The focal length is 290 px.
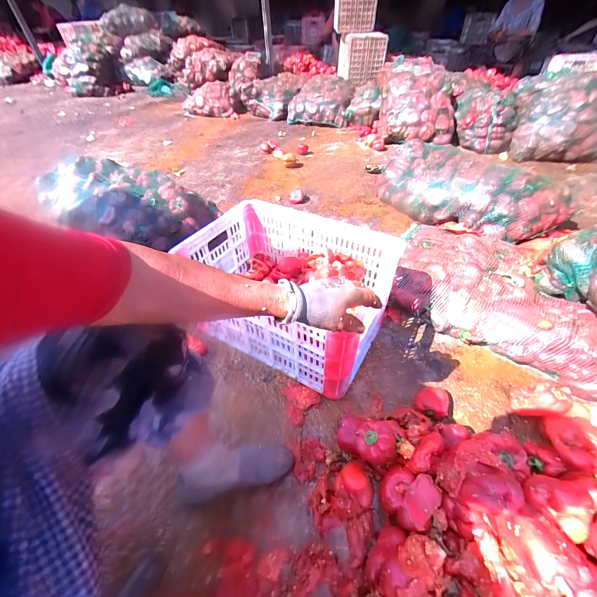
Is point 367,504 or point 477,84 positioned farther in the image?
point 477,84

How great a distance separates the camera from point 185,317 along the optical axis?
34.3cm

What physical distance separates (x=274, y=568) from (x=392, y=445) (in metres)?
0.312

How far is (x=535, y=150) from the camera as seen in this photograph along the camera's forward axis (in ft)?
5.888

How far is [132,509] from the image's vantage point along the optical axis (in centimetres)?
60.1

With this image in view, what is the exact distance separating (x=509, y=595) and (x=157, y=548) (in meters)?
0.598

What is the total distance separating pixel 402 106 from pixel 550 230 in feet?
4.322

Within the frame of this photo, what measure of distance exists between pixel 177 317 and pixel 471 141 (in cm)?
229.8

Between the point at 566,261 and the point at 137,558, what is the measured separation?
1.231m

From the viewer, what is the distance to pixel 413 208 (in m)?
1.308

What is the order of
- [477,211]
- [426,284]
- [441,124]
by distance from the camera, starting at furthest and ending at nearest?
[441,124], [477,211], [426,284]

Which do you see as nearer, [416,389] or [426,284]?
[416,389]

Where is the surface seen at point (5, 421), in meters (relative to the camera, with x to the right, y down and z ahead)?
(-0.304, 0.127, 0.301)

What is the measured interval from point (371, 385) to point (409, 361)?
0.143 m

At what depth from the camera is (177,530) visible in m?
0.580

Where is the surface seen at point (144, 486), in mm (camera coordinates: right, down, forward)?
(-334, 407, 628)

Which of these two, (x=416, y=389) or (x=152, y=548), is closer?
(x=152, y=548)

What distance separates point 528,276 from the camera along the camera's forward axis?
0.910 m

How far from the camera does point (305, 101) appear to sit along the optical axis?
2.422 m

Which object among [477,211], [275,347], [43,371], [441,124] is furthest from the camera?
[441,124]

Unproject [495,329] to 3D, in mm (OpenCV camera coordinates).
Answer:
(558, 87, 819)

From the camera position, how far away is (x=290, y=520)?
59.1cm

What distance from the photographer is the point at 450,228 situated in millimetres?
1160
